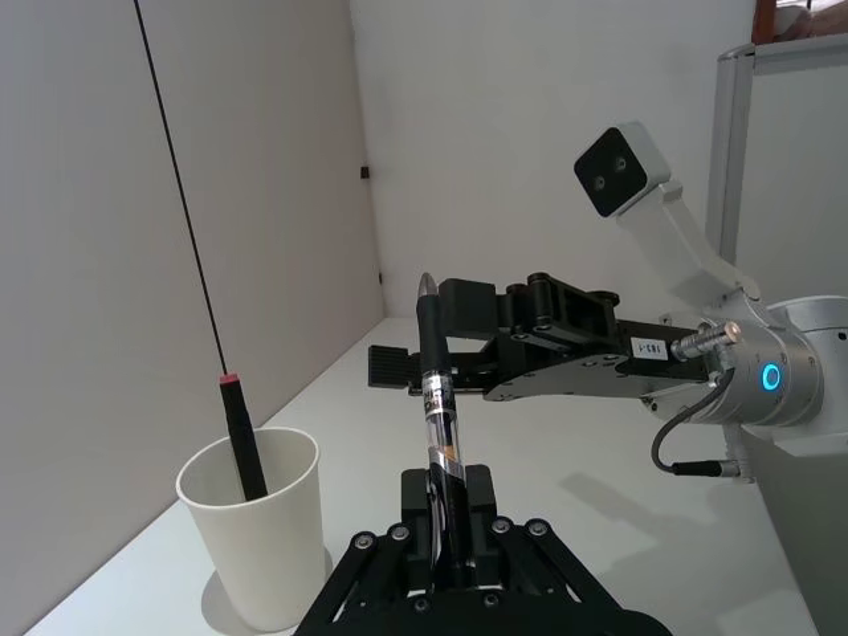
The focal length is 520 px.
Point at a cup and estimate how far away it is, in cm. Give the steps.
Location: (263, 542)
Endpoints: (210, 555), (320, 501)
Size in pixels = √((320 − 210)² + (555 − 501)²) = 123 px
Physical size ≈ 7.1 cm
Distance from the camera = focal length × physical size / size in pixels = 520 × 7.1 / 123 = 30.0 cm
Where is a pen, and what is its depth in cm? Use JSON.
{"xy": [448, 493], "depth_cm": 15.6}
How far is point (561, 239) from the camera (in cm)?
79.3
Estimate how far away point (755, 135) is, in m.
0.666
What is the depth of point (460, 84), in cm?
75.7
